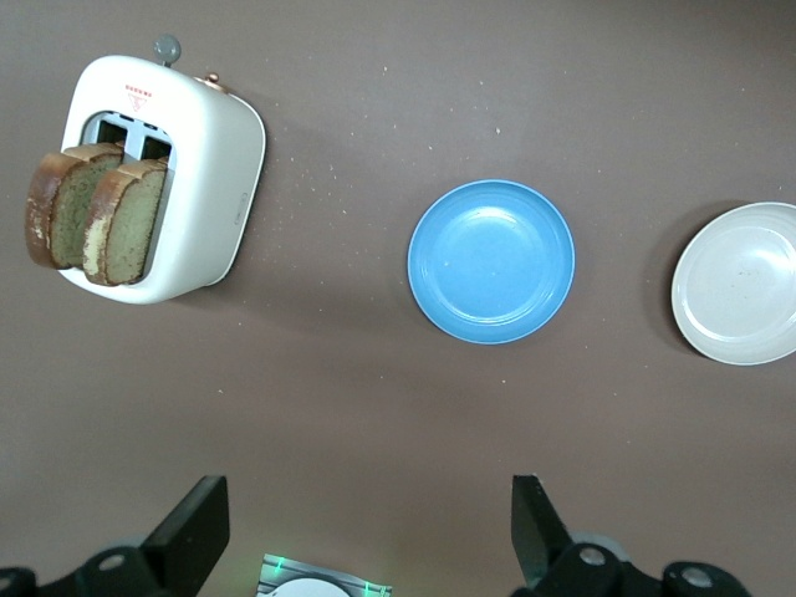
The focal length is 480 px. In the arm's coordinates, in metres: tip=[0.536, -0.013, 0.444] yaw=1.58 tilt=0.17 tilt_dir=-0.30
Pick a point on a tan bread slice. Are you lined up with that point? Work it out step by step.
Tan bread slice: at (126, 199)
Going straight down, the gripper lands at: (412, 265)
Gap right in the image ≈ -0.220 m
Gap up in the image ≈ 0.089 m
Image right, in the arm's axes = (cos(yaw), sin(yaw)) = (cos(1.58), sin(1.58)) = (-0.009, 1.000)
Image up, in the arm's axes = (-sin(yaw), cos(yaw)) = (-1.000, -0.009)
Move = gap right × image right + gap up × image up = -0.220 × (-0.009, 1.000) + 0.089 × (-1.000, -0.009) = (-0.087, -0.221) m
Goal = tip + move = (0.536, -0.013) + (-0.087, -0.221) = (0.449, -0.234) m
Length of the move = √((-0.087)² + (-0.221)²) = 0.238 m
Lined up (within 0.02 m)? 0.238 ≥ 0.02, so no
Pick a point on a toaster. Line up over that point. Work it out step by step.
Toaster: at (133, 102)
Going straight down, the gripper lands at: (412, 265)
Gap right in the image ≈ -0.237 m
Gap up in the image ≈ 0.170 m
Image right, in the arm's axes = (cos(yaw), sin(yaw)) = (cos(1.58), sin(1.58)) = (-0.009, 1.000)
Image up, in the arm's axes = (-sin(yaw), cos(yaw)) = (-1.000, -0.009)
Move = gap right × image right + gap up × image up = -0.237 × (-0.009, 1.000) + 0.170 × (-1.000, -0.009) = (-0.168, -0.239) m
Goal = tip + move = (0.536, -0.013) + (-0.168, -0.239) = (0.368, -0.252) m
Length of the move = √((-0.168)² + (-0.239)²) = 0.292 m
Already lined up (within 0.02 m)? 0.292 ≥ 0.02, so no
